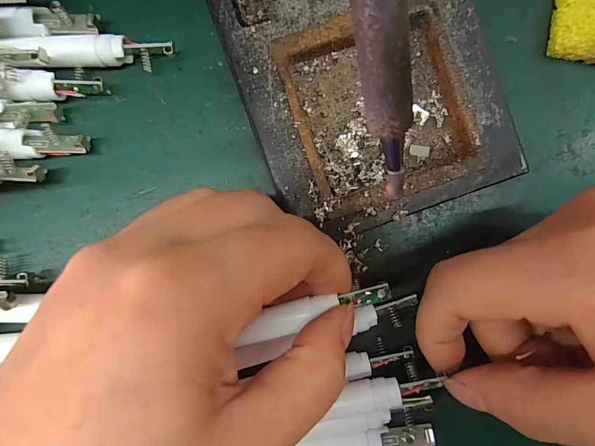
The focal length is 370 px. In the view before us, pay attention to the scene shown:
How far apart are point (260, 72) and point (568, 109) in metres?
0.14

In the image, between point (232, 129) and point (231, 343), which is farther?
point (232, 129)

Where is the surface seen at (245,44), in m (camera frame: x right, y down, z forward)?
(-0.020, -0.071, 0.148)

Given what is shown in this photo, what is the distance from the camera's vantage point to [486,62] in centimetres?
14.7

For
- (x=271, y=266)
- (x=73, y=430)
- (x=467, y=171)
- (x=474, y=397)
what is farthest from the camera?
(x=467, y=171)

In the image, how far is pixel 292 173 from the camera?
147 millimetres

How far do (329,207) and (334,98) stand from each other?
4.8 cm

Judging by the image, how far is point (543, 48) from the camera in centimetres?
15.8

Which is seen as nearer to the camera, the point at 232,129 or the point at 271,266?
the point at 271,266

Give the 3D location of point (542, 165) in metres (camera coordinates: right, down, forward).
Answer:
(0.108, -0.025, 0.157)

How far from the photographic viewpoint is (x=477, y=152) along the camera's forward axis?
146mm

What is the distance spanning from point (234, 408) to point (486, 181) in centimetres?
12.5

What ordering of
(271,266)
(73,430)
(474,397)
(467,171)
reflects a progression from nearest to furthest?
(73,430) → (271,266) → (474,397) → (467,171)

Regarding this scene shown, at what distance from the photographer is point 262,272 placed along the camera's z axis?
89 mm

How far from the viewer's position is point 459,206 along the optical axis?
0.16 m

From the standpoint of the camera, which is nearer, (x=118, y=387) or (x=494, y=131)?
(x=118, y=387)

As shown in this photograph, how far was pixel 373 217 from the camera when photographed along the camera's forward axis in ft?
0.48

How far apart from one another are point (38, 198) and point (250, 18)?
0.11 m

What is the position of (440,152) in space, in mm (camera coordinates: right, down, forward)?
(62, -30, 155)

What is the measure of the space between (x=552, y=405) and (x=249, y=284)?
0.302 ft

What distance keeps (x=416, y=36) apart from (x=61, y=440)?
0.17 metres

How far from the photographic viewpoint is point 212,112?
0.525 feet

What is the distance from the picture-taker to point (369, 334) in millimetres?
159
